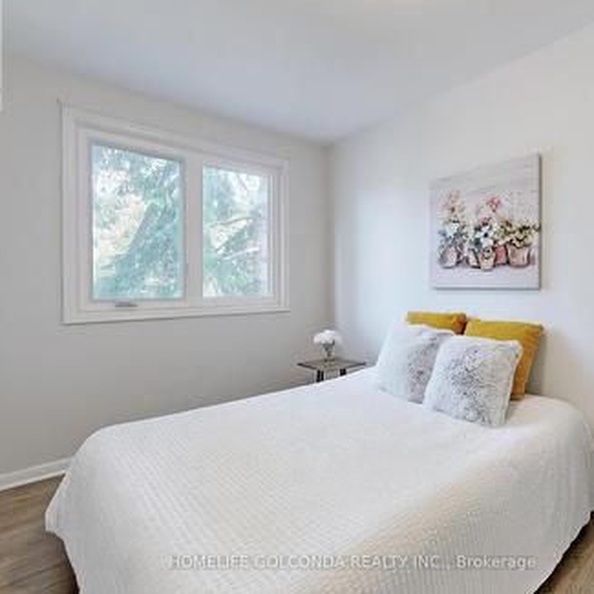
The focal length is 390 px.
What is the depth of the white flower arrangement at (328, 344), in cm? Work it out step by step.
Opposite edges: (327, 328), (327, 360)
Real size: about 25.6 cm
Size in pixels = 360 - 328 = 32 px
Depth = focal length * real size / size in pixels = 390 * 25.6 / 32 = 312.0 cm
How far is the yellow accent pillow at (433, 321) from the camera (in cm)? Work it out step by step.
Opposite edges: (407, 312), (466, 324)
Real size: about 40.4 cm
Size in pixels = sqrt((466 - 407)^2 + (324 - 312)^2) = 60 px
Depth = focal length * real size / size in pixels = 390 * 40.4 / 60 = 262.6 cm
